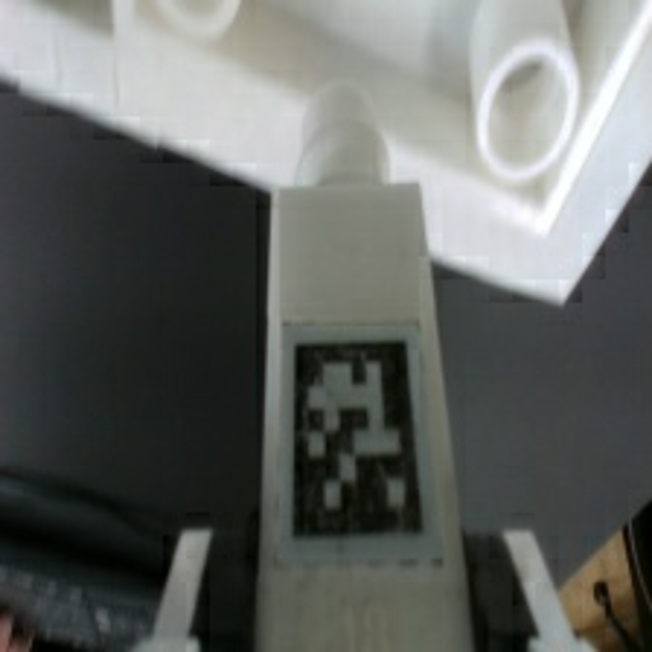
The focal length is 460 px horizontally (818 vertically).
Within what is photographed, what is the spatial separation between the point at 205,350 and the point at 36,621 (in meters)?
0.324

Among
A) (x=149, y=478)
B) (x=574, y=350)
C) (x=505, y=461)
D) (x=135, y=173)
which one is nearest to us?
(x=135, y=173)

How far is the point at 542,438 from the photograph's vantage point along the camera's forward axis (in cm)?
29.3

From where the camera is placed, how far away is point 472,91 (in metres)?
0.169

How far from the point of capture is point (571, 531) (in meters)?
0.343

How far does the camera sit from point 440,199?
7.09 inches

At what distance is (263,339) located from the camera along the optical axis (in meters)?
0.269

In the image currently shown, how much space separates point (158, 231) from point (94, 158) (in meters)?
0.034

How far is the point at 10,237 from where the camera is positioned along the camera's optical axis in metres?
0.247

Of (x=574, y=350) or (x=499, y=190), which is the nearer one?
(x=499, y=190)

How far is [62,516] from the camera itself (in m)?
0.394

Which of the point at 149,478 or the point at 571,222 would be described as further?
the point at 149,478

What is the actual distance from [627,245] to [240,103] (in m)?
0.182

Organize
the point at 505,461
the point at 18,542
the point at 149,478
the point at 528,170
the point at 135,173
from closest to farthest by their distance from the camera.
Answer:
the point at 528,170 < the point at 135,173 < the point at 505,461 < the point at 149,478 < the point at 18,542

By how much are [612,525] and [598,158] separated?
0.758ft

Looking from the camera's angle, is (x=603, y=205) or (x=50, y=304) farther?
(x=50, y=304)

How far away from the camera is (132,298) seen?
0.859 feet

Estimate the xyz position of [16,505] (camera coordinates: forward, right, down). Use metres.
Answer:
(0.392, -0.268, 0.088)

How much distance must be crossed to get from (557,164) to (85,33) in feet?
0.570

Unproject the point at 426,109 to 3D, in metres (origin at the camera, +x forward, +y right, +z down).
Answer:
(0.180, 0.037, -0.047)

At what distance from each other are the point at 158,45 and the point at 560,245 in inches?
6.26

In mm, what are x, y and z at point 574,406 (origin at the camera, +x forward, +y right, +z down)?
(275, 145, 29)

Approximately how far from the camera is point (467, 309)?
0.244m
